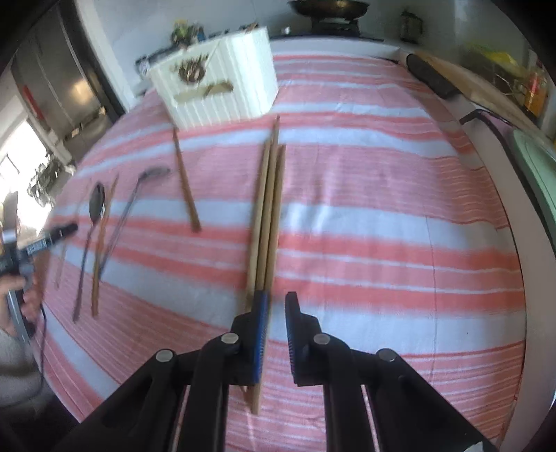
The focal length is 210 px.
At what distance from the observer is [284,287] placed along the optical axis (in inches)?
5.57

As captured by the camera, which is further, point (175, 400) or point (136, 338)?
point (136, 338)

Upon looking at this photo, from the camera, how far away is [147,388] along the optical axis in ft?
0.156

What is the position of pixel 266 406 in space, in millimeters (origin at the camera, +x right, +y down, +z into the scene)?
(-5, 102, 102)

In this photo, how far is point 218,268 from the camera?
0.157m

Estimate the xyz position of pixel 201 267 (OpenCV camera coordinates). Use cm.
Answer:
(-5.8, 2.1, 15.9)

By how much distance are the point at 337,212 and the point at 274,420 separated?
0.514ft

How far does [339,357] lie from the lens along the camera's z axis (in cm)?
6.3

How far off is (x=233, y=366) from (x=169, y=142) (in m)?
0.324

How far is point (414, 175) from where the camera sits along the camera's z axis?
6.59 inches

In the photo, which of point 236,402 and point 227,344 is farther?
point 236,402

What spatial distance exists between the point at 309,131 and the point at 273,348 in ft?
0.726

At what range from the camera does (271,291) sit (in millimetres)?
141

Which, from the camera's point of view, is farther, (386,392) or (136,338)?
(136,338)

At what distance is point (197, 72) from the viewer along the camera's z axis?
0.193 metres

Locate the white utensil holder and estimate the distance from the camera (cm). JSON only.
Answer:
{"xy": [222, 83], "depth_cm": 21.0}

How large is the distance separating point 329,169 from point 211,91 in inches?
7.40

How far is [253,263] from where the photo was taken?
0.152m
